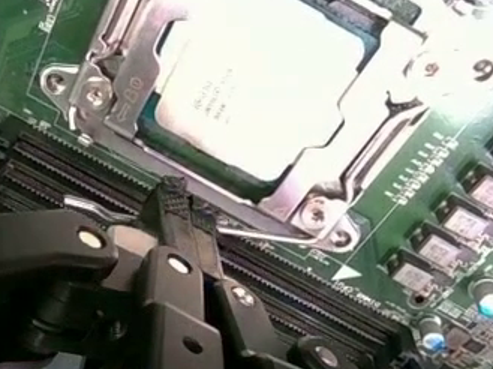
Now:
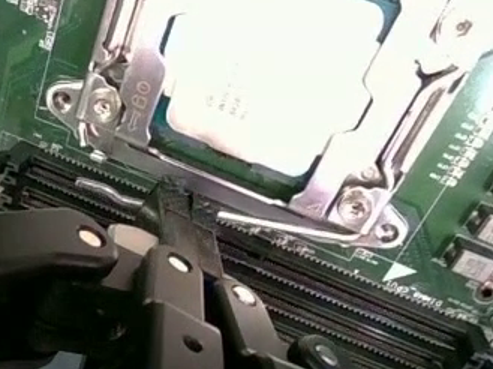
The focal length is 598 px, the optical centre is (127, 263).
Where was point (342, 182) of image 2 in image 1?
[308, 190]
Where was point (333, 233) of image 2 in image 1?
[294, 234]
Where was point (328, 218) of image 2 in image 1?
[291, 221]
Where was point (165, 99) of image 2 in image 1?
[155, 96]
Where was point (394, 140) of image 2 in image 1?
[359, 160]
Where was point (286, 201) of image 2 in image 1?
[256, 202]
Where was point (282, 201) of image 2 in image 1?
[251, 202]
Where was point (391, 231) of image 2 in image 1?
[345, 237]
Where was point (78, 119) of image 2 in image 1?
[70, 103]
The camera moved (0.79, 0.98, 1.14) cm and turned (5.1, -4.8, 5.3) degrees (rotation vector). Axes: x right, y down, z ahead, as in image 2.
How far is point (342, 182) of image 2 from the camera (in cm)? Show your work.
Same point in image 1: (308, 190)
Lens distortion: small
Without the rotation = (308, 190) rotated by (-5.1, 4.8, -5.3) degrees = (357, 223)
Disparity in y = 223 - 182 = 41 px
Pixels from centre = 223 - 263 = -40 px
Depth = (focal length × move down - pixels from centre × move ahead) / disparity = (598 × 0.98 - (-40) × 1.14) / 41 = (586.04 - (-45.6)) / 41 = 631.64 / 41 = 15.4 cm
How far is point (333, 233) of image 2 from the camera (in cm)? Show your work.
Same point in image 1: (294, 234)
Lens distortion: small
Without the rotation = (294, 234) rotated by (-5.1, 4.8, -5.3) degrees = (348, 269)
Disparity in y = 269 - 233 = 36 px
Pixels from centre = 269 - 263 = 6 px
Depth = (focal length × move down - pixels from centre × move ahead) / disparity = (598 × 0.98 - 6 × 1.14) / 36 = (586.04 - 6.84) / 36 = 579.2 / 36 = 16.1 cm
